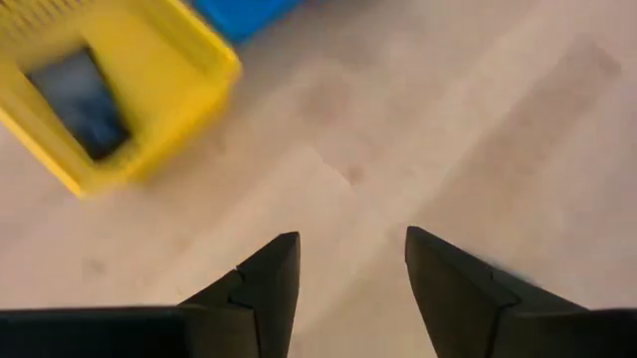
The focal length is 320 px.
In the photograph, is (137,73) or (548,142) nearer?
(137,73)

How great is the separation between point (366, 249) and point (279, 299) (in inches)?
6.24

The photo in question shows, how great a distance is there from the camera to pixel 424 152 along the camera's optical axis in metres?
0.24

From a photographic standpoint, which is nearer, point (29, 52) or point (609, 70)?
point (29, 52)

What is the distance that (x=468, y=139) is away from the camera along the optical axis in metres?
0.25

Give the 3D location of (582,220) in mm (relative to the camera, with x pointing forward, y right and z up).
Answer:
(247, 203, -29)

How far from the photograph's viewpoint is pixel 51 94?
0.21 metres

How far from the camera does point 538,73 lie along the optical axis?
26.8cm

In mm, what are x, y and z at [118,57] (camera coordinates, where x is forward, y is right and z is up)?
(231, -147, 91)

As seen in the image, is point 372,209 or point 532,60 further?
point 532,60

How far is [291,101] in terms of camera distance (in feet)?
0.79

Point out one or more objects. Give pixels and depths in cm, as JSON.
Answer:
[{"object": "dark packet", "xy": [81, 99], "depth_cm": 20.9}]

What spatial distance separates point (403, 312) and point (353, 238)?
0.06 m

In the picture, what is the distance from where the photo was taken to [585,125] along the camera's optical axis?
0.863 feet

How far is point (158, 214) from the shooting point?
0.22 m

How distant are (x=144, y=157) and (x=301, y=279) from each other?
4.92 inches

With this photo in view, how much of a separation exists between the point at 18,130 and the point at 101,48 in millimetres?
101

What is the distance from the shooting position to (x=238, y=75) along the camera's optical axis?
242mm
